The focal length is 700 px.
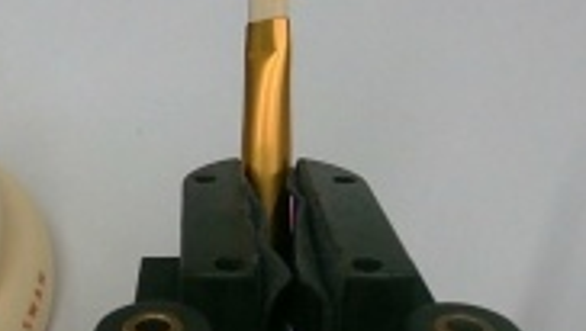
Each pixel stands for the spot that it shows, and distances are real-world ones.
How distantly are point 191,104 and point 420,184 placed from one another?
0.082m

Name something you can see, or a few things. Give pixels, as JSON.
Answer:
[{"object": "slim paintbrush", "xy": [268, 107]}]

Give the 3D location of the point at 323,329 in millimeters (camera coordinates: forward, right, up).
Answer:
(82, 4, -20)

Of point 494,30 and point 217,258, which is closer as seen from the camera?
point 217,258

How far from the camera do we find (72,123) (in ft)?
0.800

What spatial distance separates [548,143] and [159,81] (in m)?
0.128

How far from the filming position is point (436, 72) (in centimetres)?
23.3

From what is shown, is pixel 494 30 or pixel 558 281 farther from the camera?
pixel 494 30

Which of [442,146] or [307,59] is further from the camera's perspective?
[307,59]

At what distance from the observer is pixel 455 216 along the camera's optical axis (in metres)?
0.205

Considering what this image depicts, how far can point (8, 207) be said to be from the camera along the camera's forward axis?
0.188m

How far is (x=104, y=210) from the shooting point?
22.2cm

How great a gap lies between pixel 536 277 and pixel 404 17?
101 millimetres

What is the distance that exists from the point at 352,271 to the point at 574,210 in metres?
0.140

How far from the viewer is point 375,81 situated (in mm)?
235

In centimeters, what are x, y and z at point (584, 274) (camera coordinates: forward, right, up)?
(19.1, 7.7, -3.0)

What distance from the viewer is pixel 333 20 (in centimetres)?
25.1

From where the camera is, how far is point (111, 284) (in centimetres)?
20.8
